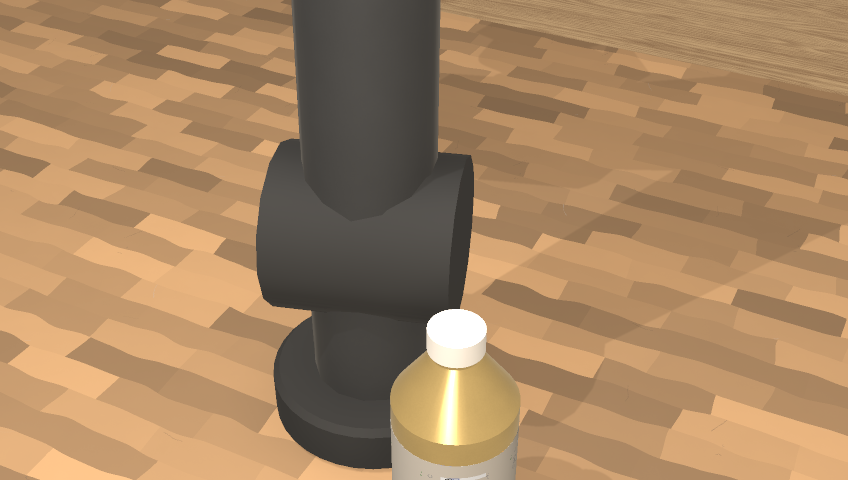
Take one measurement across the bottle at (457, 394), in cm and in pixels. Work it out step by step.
Physical span ~ 6.7 cm
Edge pixels: (390, 394), (519, 394)
Apparent span = 519 - 390 = 129 px
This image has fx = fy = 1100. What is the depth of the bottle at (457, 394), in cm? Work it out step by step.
Depth = focal length * physical span / apparent span = 1100 * 6.7 / 129 = 57.1 cm
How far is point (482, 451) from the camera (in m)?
0.55
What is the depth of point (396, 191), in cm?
59.1
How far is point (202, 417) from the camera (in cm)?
71.2
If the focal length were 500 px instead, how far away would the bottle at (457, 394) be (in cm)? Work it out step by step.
Depth = focal length * physical span / apparent span = 500 * 6.7 / 129 = 26.0 cm
